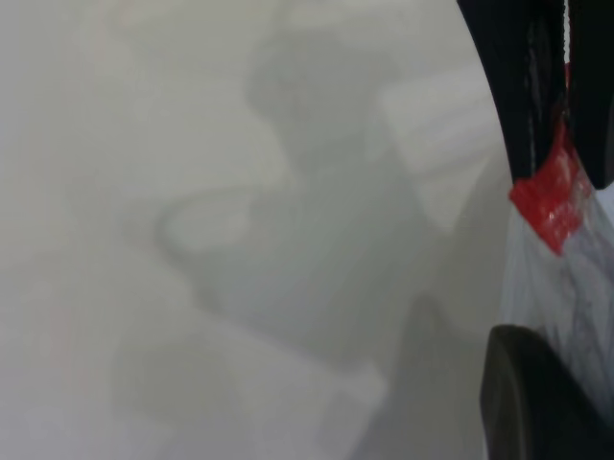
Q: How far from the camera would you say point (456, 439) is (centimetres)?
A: Estimated at 25.1 centimetres.
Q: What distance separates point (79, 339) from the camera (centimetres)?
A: Estimated at 27.6 centimetres.
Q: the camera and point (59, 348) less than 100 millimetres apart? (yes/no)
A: No
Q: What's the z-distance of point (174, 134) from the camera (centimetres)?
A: 34.2 centimetres from the camera.
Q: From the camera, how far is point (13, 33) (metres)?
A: 0.391 metres from the camera.
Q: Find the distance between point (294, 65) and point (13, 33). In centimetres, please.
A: I'd say 18.8 centimetres.
